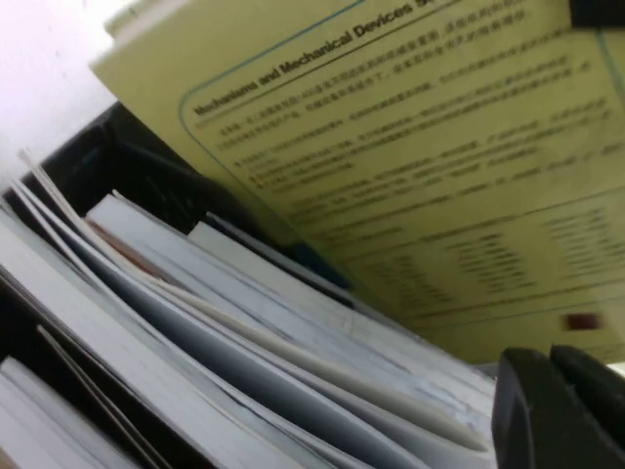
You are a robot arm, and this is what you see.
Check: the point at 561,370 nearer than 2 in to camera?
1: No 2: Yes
1: No
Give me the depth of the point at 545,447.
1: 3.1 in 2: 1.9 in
1: 3.1 in
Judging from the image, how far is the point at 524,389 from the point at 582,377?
0.4 in
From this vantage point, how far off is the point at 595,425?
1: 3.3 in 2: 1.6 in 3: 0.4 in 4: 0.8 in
1: 3.3 in
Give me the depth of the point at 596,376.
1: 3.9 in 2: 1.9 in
1: 3.9 in
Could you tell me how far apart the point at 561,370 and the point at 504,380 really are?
0.5 in
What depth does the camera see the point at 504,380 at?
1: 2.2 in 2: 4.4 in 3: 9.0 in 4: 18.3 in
2: 4.4 in
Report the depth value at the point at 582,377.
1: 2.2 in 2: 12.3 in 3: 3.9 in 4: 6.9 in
3: 3.9 in
